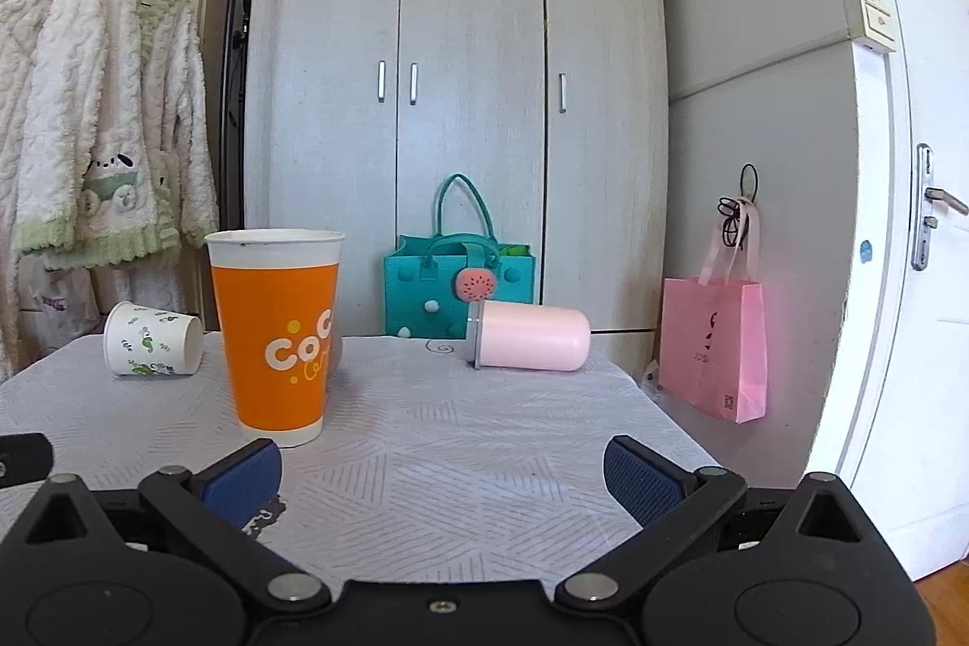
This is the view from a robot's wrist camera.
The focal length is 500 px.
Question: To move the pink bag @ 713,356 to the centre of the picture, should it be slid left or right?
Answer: left

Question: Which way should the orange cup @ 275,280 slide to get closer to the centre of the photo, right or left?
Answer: right

